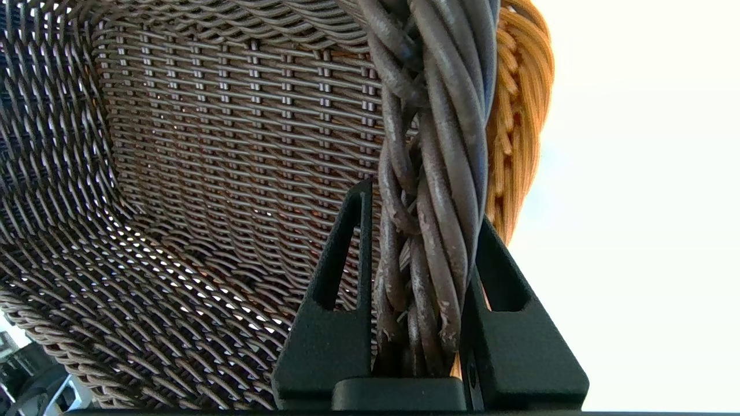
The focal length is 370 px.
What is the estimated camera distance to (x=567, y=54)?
20.0 cm

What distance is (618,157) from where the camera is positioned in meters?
0.206

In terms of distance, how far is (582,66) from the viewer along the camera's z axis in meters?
0.199

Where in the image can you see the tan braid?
(514, 138)
